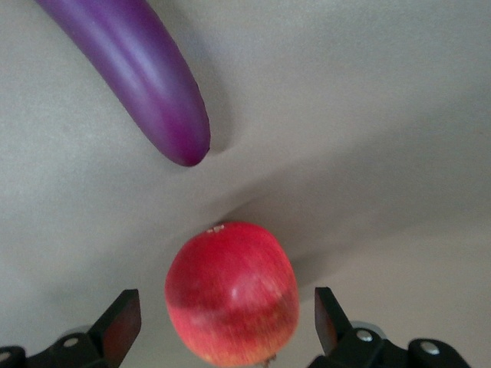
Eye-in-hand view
Operator: Project the centers of the red fruit @ <232, 293> and the eggplant onto the image's horizontal axis. Which end of the resulting interval, left or right, comes from the eggplant?
Robot: Left
Operator: Suppose the camera faces due south. Is the red fruit @ <232, 293> on the west or east side of the eggplant?
Robot: West
Operator: If you crop this photo a little at a time from the top edge, which of the red fruit @ <232, 293> or the eggplant gets cut off first?
Robot: The eggplant
